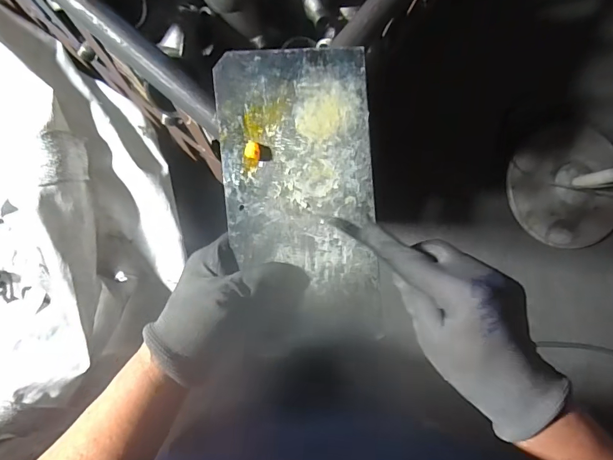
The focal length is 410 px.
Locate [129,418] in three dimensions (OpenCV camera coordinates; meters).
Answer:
(-0.122, 0.130, 0.285)

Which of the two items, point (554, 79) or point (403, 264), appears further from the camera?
point (554, 79)

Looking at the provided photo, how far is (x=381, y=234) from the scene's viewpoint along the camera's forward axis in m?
0.290

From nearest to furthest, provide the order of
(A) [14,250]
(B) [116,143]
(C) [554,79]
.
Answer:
(B) [116,143] → (A) [14,250] → (C) [554,79]

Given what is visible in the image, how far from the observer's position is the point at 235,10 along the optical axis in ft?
1.675

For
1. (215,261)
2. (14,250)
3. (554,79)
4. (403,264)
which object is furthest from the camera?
(554,79)

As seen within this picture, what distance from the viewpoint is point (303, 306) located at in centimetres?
33.0

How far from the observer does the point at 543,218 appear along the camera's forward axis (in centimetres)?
120.5

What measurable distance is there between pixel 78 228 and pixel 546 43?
1307mm

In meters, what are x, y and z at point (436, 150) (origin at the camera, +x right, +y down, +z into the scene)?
(0.362, -0.221, 1.152)

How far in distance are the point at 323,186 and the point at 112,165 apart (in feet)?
2.119

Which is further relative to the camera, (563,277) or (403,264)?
(563,277)

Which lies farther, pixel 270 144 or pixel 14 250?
pixel 14 250

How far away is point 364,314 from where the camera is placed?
34.2cm

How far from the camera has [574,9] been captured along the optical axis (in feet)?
3.926

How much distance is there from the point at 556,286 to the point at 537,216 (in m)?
0.225

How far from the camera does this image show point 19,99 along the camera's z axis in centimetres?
92.9

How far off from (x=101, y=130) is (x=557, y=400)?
837 mm

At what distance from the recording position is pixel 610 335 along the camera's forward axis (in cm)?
126.1

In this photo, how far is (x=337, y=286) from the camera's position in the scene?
1.110 feet

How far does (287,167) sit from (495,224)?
1.046 meters

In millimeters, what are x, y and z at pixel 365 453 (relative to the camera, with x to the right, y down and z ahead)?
(35, 132, 244)

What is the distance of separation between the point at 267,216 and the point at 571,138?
118.8 centimetres
